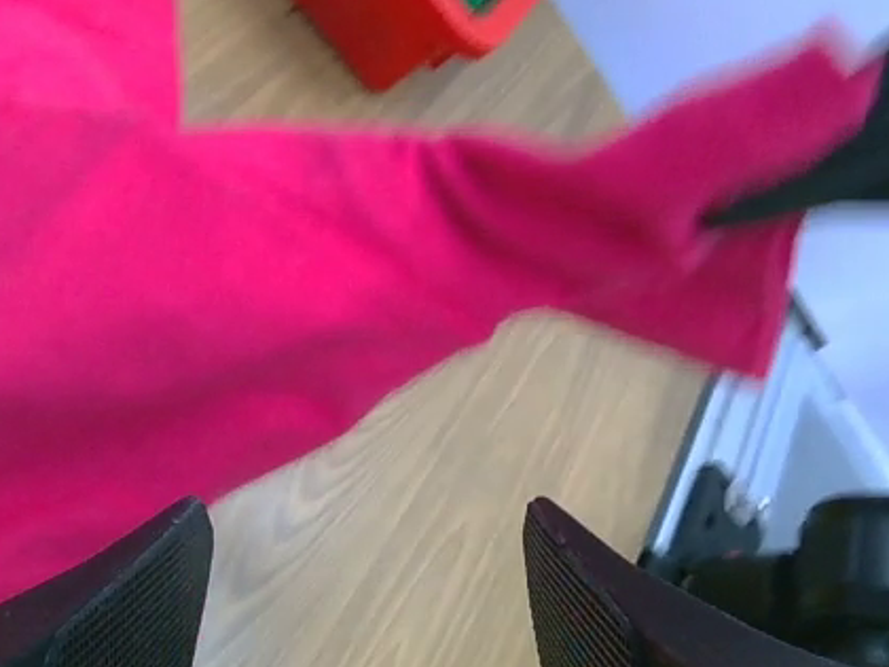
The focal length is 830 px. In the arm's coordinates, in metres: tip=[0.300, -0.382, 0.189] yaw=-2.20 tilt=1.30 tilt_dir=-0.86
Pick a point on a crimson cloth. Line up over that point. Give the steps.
Crimson cloth: pixel (26, 312)
Spot straight below the gripper: (60, 603)
Gap right in the picture ≈ -0.046 m
Gap up in the picture ≈ 0.056 m
Picture right, in the arm's axes = (cos(yaw), sin(yaw)) = (cos(-2.20), sin(-2.20)) = (-0.589, -0.808)
Picture up, in the arm's axes = (-sin(yaw), cos(yaw)) = (0.808, -0.589)
Move = gap right × picture right + gap up × picture up = -0.046 × (-0.589, -0.808) + 0.056 × (0.808, -0.589) = (0.072, 0.004) m
Target = tip + move = (0.300, -0.382) + (0.072, 0.004) = (0.372, -0.378) m
Length of the move = √(0.072² + 0.004²) = 0.072 m
Lined up already (within 0.02 m)? 0.072 ≥ 0.02, so no
